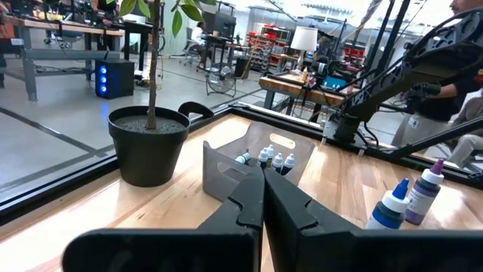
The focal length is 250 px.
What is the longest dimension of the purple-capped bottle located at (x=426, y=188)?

0.122 meters

